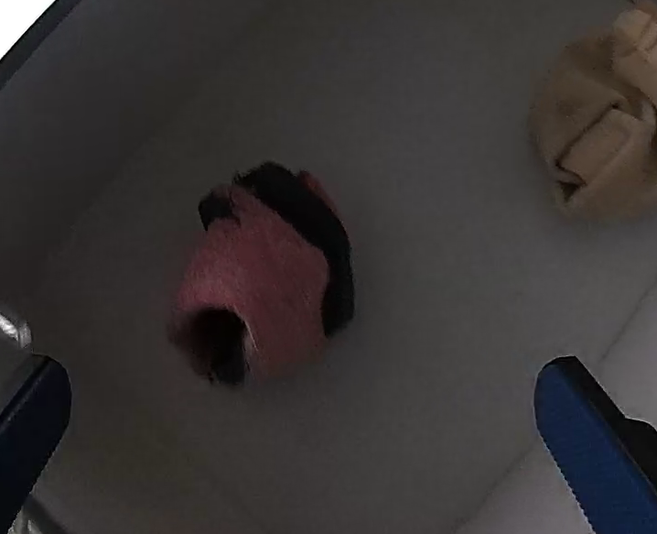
Prompt: I need to know: is the surface at x=470, y=483 over 300mm from the camera? Return a boolean.
Response: false

Prompt: The surface at x=53, y=300 is how far from the camera?
Response: 215mm

Prompt: Is the surface at x=423, y=64 less than 500mm from the camera? Return a boolean.
Response: true

Prompt: what is distance of the surface at x=613, y=281 to the camera
Response: 208mm

Prompt: Depth of the surface at x=425, y=91 from the viewer?
Response: 217mm

